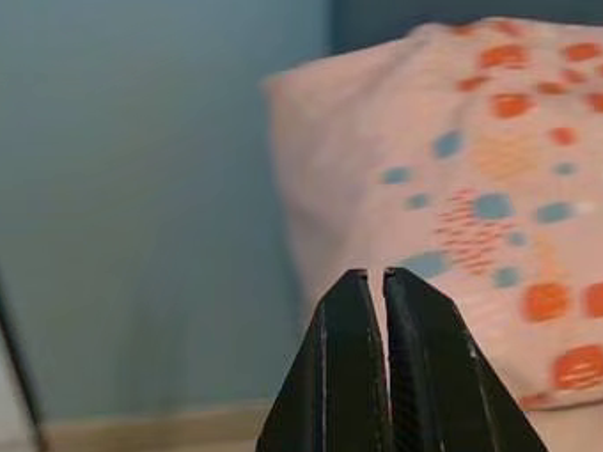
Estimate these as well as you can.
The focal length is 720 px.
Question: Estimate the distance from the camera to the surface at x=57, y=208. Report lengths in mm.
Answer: ~870mm

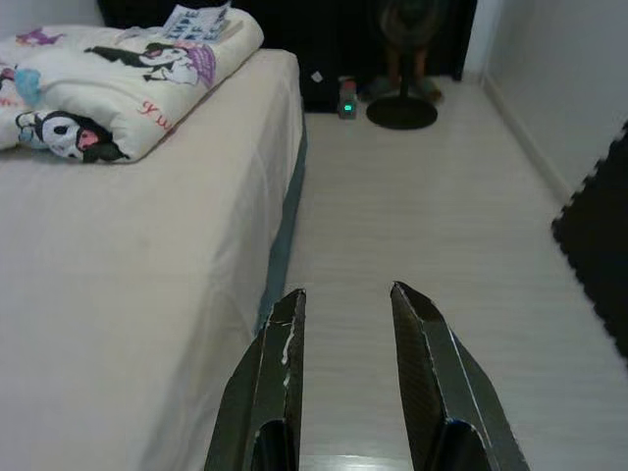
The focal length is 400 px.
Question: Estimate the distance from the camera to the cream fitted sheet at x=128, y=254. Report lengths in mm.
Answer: ~602mm

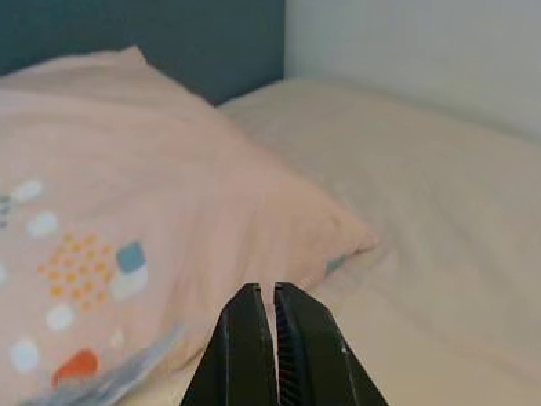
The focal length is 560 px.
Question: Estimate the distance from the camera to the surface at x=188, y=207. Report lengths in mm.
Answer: ~493mm

